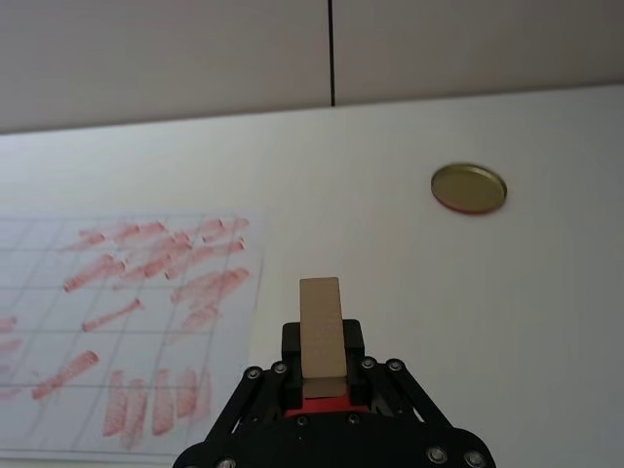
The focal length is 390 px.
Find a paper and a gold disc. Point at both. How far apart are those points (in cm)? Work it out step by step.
Paper: at (127, 309), depth ≈ 29.1 cm
Gold disc: at (469, 189), depth ≈ 35.2 cm
Gap across the image ≈ 30.2 cm
Depth gap = 35.2 − 29.1 = 6.1 cm
Distance = √(gap across the image² + depth gap²) = √(30.2² + 6.1²) = 30.8 cm
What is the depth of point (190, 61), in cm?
41.8
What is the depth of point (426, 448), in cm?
10.5
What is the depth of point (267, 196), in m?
0.365
